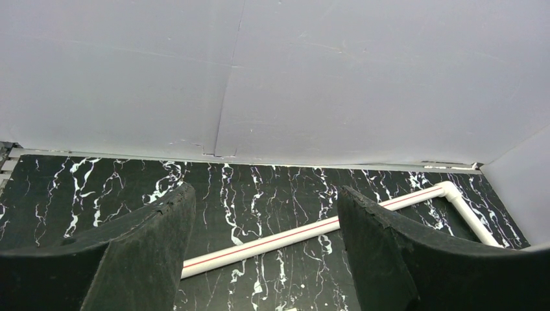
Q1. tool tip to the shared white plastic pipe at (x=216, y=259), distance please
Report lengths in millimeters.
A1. approx. 348mm

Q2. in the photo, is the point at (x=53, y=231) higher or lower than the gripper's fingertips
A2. lower

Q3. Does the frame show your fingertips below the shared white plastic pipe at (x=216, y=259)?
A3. no

